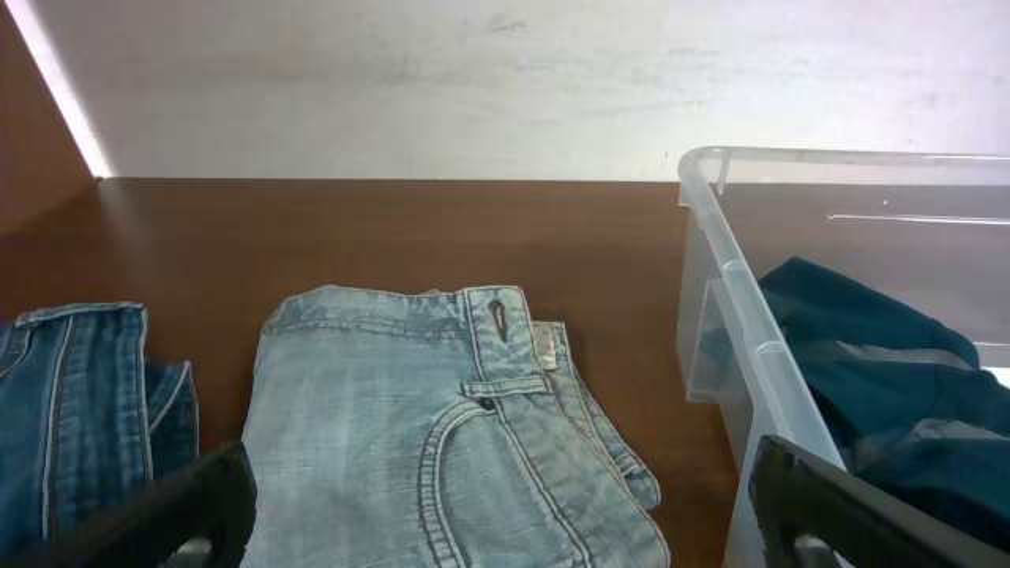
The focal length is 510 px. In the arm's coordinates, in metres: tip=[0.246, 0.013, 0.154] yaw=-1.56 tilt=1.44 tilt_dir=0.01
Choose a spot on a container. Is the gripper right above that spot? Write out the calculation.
Container: at (895, 218)
Going straight down, the gripper lands: below the picture
Gap right in the picture ≈ 0.243 m
Gap up in the picture ≈ 0.228 m
Picture right, in the arm's axes = (cos(yaw), sin(yaw)) = (cos(-1.56), sin(-1.56)) = (0.011, -1.000)
Picture up, in the arm's axes = (-sin(yaw), cos(yaw)) = (1.000, 0.011)
Move = gap right × picture right + gap up × picture up = 0.243 × (0.011, -1.000) + 0.228 × (1.000, 0.011) = (0.231, -0.240) m
Target = tip + move = (0.246, 0.013) + (0.231, -0.240) = (0.477, -0.227) m
Length of the move = √(0.231² + (-0.240)²) = 0.333 m
Lined up (within 0.02 m)? 0.333 ≥ 0.02, so no
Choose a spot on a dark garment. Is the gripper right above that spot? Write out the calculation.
Dark garment: at (912, 407)
Going straight down, the gripper lands: below the picture
Gap right in the picture ≈ 0.179 m
Gap up in the picture ≈ 0.096 m
Picture right, in the arm's axes = (cos(yaw), sin(yaw)) = (cos(-1.56), sin(-1.56)) = (0.011, -1.000)
Picture up, in the arm's axes = (-sin(yaw), cos(yaw)) = (1.000, 0.011)
Move = gap right × picture right + gap up × picture up = 0.179 × (0.011, -1.000) + 0.096 × (1.000, 0.011) = (0.098, -0.178) m
Target = tip + move = (0.246, 0.013) + (0.098, -0.178) = (0.344, -0.165) m
Length of the move = √(0.098² + (-0.178)²) = 0.203 m
Lined up (within 0.02 m)? 0.203 ≥ 0.02, so no
